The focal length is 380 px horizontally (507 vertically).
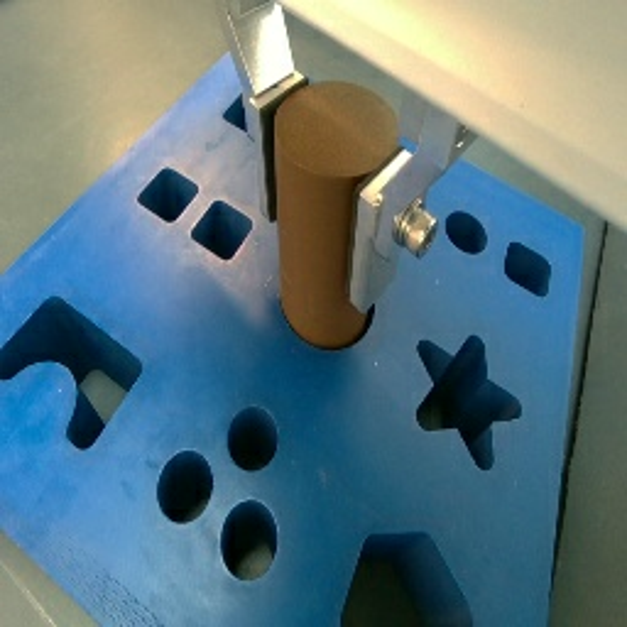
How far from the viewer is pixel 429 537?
0.439 feet

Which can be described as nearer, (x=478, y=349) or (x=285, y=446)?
(x=285, y=446)

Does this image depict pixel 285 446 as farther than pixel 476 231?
No

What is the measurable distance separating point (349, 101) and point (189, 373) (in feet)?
0.31

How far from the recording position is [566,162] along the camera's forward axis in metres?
0.06

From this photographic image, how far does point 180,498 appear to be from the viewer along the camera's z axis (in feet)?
0.51

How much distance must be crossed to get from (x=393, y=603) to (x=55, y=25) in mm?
408

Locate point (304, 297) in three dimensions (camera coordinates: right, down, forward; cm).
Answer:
(-0.1, -0.4, 14.4)

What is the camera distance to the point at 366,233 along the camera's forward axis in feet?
0.37

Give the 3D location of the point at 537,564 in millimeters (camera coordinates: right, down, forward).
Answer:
(82, 67, 134)

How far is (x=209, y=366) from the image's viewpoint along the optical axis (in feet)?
0.50

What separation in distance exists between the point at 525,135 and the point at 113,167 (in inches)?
7.47

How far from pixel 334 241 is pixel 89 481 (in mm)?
104

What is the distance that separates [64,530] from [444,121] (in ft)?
0.48

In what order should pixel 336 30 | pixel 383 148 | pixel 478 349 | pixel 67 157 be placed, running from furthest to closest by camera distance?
1. pixel 67 157
2. pixel 478 349
3. pixel 383 148
4. pixel 336 30

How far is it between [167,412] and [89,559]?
1.65 inches

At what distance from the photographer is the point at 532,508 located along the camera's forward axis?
142mm

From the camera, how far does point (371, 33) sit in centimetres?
8.1

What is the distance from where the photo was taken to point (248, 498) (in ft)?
0.44

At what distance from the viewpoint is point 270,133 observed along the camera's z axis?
0.13 metres

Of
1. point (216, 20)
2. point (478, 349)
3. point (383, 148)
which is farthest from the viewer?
point (216, 20)

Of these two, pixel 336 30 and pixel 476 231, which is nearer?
pixel 336 30

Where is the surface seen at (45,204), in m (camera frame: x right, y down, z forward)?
(-0.167, -0.052, 0.242)
